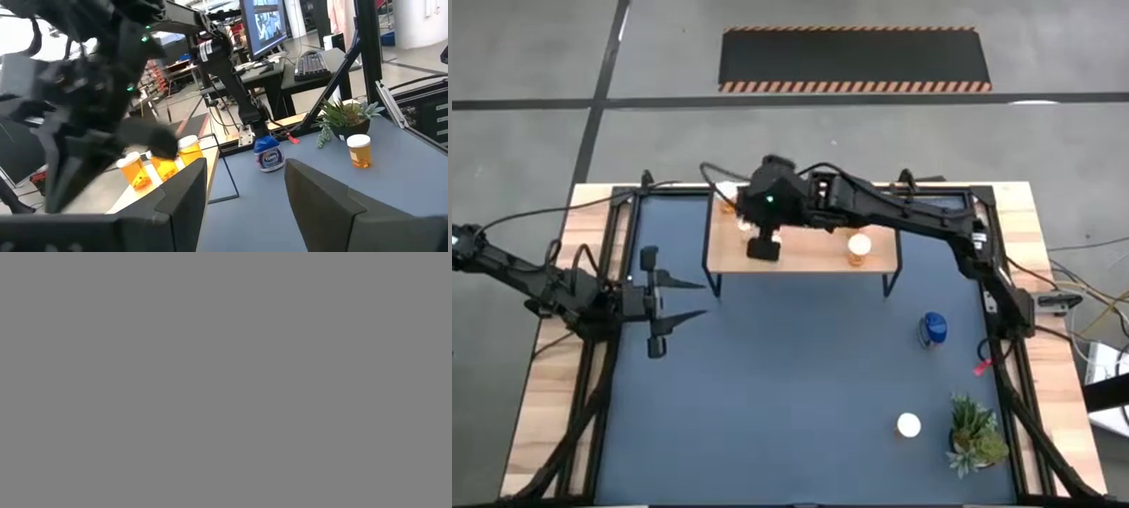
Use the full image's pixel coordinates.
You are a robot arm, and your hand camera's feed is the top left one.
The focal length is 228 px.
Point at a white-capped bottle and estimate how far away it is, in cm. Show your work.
Location: (358, 150)
Edge pixels: (358, 134), (360, 167)
Size in the image = √((360 − 358)² + (167 − 134)²) = 33 px
Real size ≈ 7.3 cm
Depth = focal length × real size ÷ size in the image = 228 × 7.3 ÷ 33 = 50.4 cm
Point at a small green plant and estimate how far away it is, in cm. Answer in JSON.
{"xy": [346, 116], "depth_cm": 57.0}
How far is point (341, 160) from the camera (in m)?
0.548
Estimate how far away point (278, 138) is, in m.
0.744
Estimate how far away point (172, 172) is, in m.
0.446
